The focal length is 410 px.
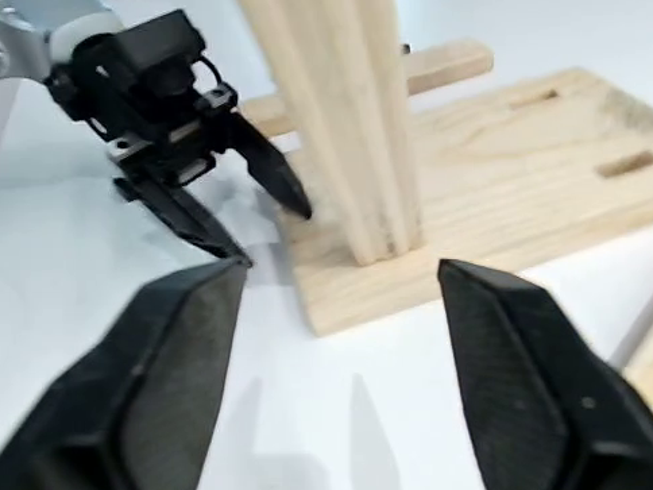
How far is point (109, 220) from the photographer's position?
0.29 m

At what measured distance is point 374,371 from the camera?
0.592 feet

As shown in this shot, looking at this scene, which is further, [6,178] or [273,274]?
[6,178]

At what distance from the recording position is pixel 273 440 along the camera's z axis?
0.555 ft

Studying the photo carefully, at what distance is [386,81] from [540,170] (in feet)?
0.42

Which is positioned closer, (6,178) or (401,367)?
(401,367)

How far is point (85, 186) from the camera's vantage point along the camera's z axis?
0.33 m

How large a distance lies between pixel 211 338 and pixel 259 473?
111 millimetres

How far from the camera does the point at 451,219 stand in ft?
0.71

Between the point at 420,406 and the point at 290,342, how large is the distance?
67 mm

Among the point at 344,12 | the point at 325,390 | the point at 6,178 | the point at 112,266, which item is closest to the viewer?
the point at 344,12

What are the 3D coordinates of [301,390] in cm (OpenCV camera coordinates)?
(-1.1, 6.5, 18.1)

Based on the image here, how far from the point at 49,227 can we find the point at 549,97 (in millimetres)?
365

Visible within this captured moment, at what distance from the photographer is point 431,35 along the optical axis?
396 mm

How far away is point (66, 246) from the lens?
0.935 feet

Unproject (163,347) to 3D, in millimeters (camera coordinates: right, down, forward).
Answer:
(-24, 15, 61)

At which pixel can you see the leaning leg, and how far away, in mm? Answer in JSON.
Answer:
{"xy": [324, 76], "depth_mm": 139}

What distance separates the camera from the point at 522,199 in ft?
0.71
